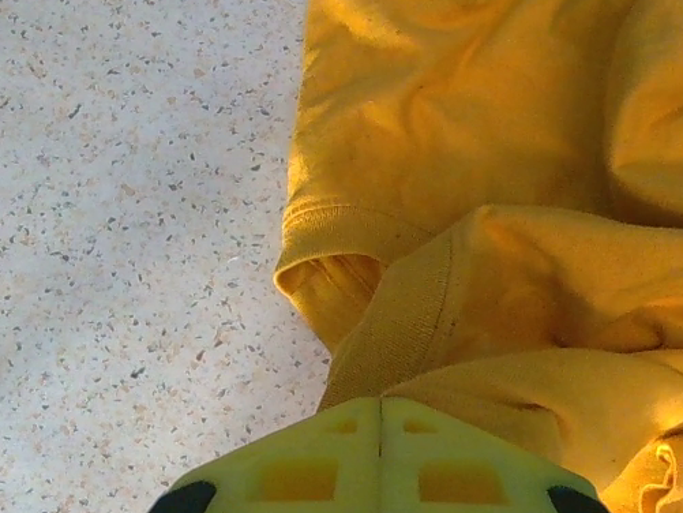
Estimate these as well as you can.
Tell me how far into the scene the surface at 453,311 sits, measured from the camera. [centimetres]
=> approximately 15.5 centimeters
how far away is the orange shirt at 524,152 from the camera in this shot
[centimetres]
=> approximately 20.7 centimeters
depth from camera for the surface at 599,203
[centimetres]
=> approximately 19.7 centimeters
